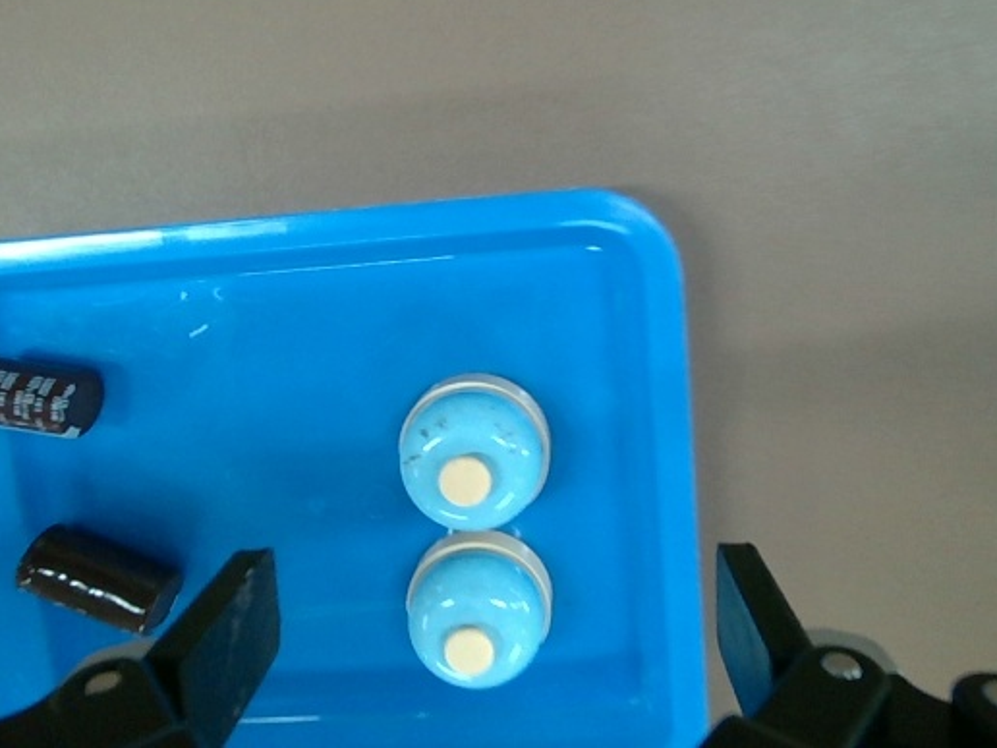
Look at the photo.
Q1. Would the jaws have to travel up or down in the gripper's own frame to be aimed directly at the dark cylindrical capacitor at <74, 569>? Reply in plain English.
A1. To aim directly at the dark cylindrical capacitor at <74, 569>, the end effector must shift, in its own frame, down.

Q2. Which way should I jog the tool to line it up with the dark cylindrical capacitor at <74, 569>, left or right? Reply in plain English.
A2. Relative to my fingers, the dark cylindrical capacitor at <74, 569> is on my left.

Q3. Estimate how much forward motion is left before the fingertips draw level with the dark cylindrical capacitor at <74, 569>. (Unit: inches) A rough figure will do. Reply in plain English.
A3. To be level with the dark cylindrical capacitor at <74, 569>, the gripper must still advance 6 in.

